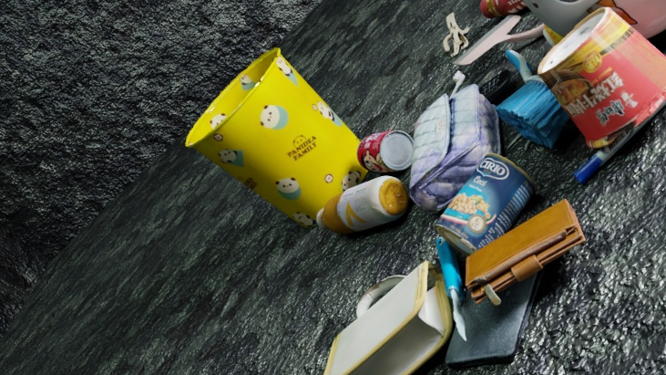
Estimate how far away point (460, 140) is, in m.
1.159
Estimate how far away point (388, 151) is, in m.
1.344
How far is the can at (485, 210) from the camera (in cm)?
98.7
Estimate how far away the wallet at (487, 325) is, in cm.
87.8
